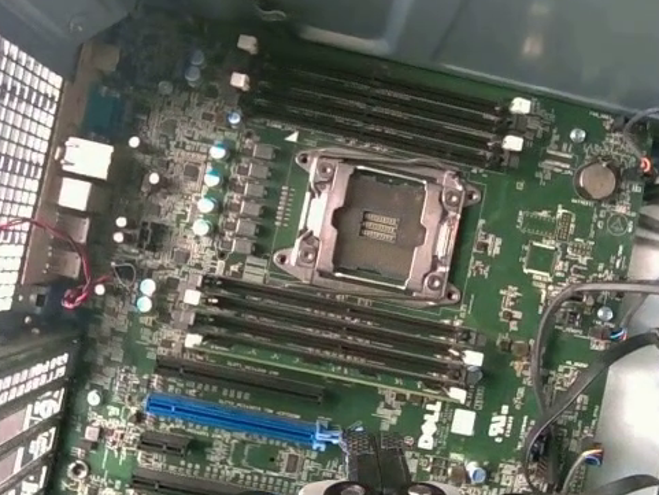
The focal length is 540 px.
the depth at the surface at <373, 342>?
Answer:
297 millimetres from the camera.
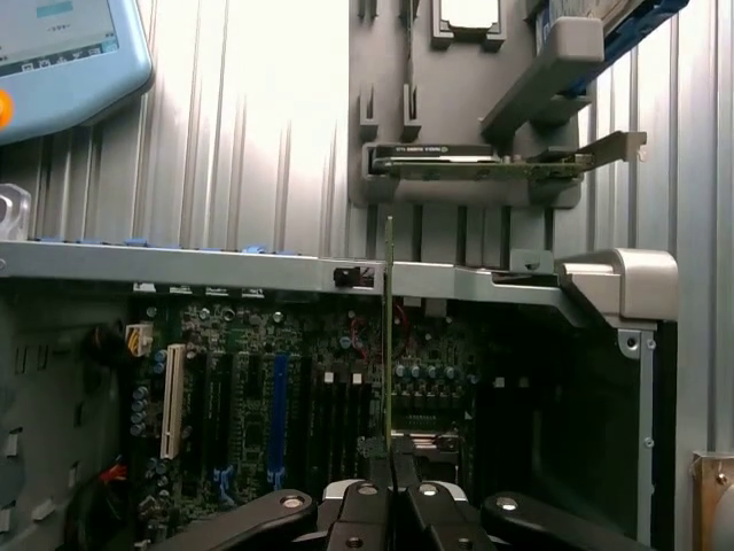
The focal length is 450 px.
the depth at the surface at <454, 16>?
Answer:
388 millimetres from the camera.
